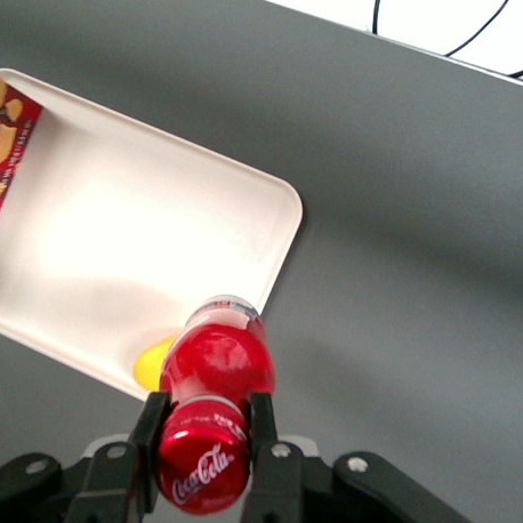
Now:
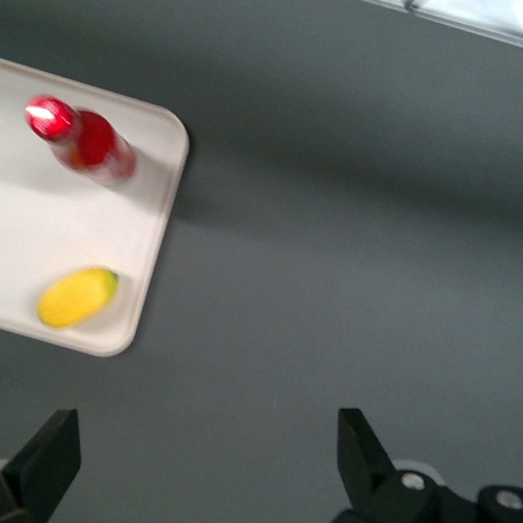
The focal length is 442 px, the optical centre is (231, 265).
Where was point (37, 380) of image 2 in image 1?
[120, 433]
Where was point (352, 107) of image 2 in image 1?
[480, 194]
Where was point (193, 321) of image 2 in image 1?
[284, 397]
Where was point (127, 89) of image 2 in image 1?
[246, 155]
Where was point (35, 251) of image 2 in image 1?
[136, 305]
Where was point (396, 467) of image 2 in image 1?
on the gripper
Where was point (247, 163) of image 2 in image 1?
[360, 241]
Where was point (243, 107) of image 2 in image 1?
[363, 184]
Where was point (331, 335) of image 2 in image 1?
[430, 433]
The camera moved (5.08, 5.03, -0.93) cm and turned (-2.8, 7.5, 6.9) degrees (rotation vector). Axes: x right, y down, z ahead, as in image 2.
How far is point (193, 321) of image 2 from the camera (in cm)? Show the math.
Match in image 1: (284, 397)
Lens distortion: small
Without the rotation = (284, 397) rotated by (2.8, -7.5, -6.9) degrees = (240, 369)
Parallax in y = 369 - 321 = 48 px
Pixels from centre = 369 - 265 = 104 px
Depth = (focal length × move down - pixels from centre × move ahead) / parallax = (442 × 5.03 - 104 × (-0.93)) / 48 = (2223.26 - (-96.72)) / 48 = 2319.98 / 48 = 48.3 cm
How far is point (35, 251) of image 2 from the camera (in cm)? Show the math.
Match in image 1: (136, 305)
Lens distortion: small
Without the rotation = (136, 305) rotated by (2.8, -7.5, -6.9) degrees = (78, 299)
Parallax in y = 299 - 251 = 48 px
Pixels from centre = 299 - 265 = 34 px
Depth = (focal length × move down - pixels from centre × move ahead) / parallax = (442 × 5.03 - 34 × (-0.93)) / 48 = (2223.26 - (-31.62)) / 48 = 2254.88 / 48 = 47.0 cm
